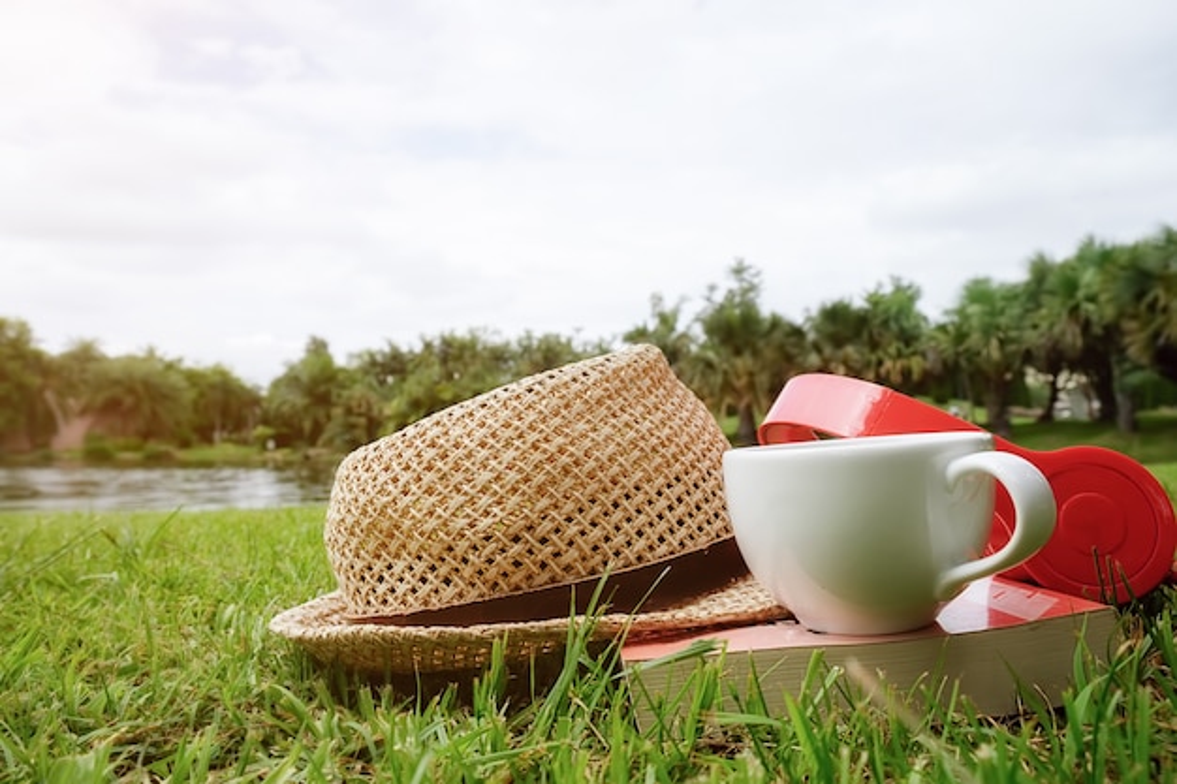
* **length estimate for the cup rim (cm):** 9.7
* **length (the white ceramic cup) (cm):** 11.5
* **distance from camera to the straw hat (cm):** 64.6
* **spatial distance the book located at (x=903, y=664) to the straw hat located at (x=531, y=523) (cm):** 17.4
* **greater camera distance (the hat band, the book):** hat band
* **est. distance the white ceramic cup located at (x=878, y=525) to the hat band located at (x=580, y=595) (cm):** 15.7
